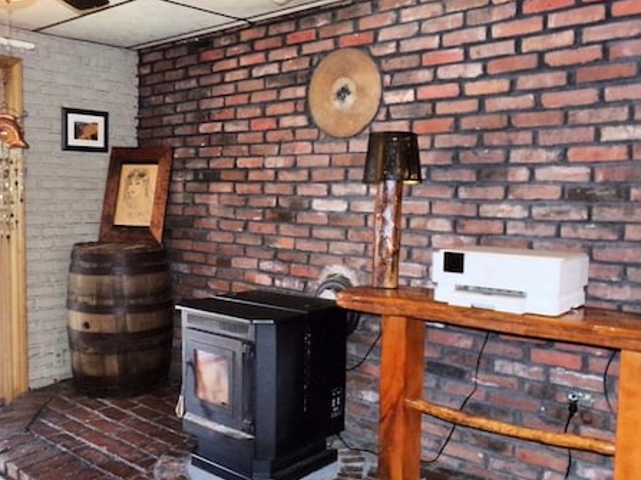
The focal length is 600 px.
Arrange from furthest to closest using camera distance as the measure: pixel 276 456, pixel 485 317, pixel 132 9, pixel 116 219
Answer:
pixel 116 219, pixel 132 9, pixel 276 456, pixel 485 317

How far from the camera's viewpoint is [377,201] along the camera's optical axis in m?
2.56

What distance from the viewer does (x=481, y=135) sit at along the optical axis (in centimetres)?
252

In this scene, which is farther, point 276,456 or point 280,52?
point 280,52

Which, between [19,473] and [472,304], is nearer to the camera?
[472,304]

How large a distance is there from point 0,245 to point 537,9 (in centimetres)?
308

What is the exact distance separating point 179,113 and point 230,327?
1817 mm

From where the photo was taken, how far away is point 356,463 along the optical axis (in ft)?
8.90

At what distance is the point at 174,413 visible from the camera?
323 centimetres

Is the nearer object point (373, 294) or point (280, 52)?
point (373, 294)

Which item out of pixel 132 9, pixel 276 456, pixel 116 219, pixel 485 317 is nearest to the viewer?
pixel 485 317

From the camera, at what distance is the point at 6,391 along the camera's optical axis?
140 inches

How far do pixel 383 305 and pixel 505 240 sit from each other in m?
0.59

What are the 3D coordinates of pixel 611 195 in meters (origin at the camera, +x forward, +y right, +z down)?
(2.21, 1.08, -0.16)

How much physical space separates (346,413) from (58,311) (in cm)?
195

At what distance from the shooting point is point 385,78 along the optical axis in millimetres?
2814

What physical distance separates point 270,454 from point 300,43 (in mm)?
2024

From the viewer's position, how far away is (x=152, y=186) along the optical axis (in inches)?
151

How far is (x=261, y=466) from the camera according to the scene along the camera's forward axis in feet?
8.03

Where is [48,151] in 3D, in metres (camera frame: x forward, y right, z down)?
(3.63, -1.64, -0.54)

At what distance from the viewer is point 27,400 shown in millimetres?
3448

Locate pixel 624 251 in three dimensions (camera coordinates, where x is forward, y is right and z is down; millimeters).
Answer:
(2191, 1112, 41)

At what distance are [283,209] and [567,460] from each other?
5.88 ft
